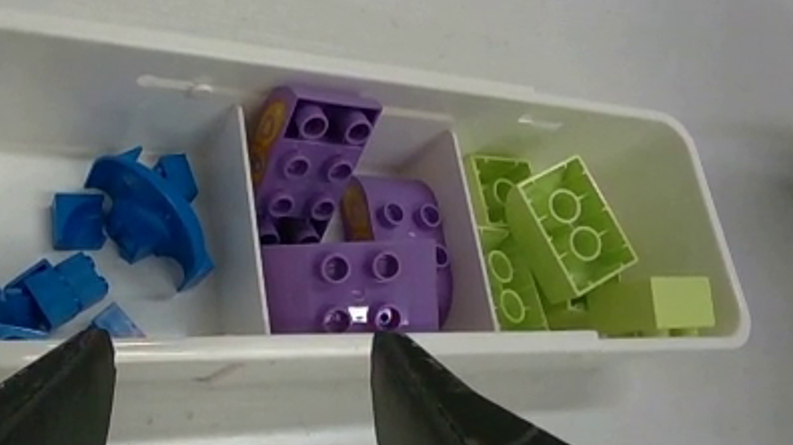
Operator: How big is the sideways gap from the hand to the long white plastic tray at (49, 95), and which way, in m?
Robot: Left: 0.064 m
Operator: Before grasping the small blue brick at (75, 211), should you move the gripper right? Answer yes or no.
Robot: No
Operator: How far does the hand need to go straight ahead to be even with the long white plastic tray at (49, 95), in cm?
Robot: Approx. 10.6 cm
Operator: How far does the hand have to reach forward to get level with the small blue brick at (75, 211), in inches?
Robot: Approx. 3.4 in
